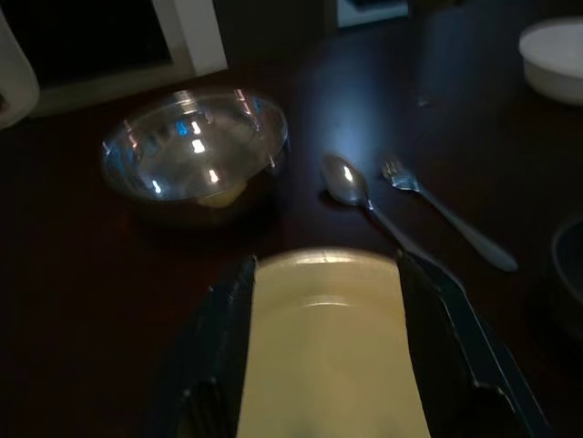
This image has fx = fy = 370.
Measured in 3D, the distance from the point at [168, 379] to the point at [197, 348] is 0.7 cm.
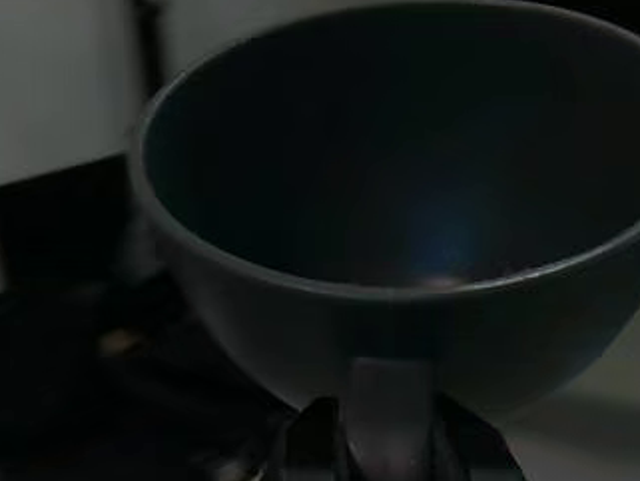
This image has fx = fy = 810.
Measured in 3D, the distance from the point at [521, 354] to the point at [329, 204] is 8.0 cm.
